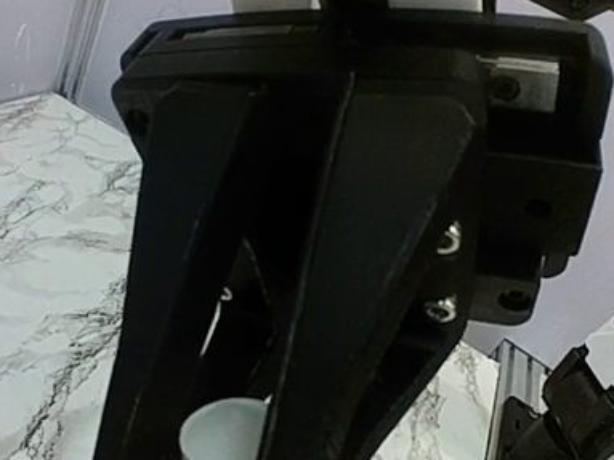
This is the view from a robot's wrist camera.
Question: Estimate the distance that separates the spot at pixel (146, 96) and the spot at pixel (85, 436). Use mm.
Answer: ~295 mm

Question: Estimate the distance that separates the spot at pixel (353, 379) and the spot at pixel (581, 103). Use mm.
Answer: ~64 mm

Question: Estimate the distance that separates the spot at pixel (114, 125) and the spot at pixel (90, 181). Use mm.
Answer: ~207 mm

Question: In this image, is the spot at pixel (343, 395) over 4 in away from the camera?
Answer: No.

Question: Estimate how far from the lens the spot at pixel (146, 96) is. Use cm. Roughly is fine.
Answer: About 10 cm from the camera.

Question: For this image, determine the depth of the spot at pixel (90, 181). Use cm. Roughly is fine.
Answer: Looks like 56 cm.

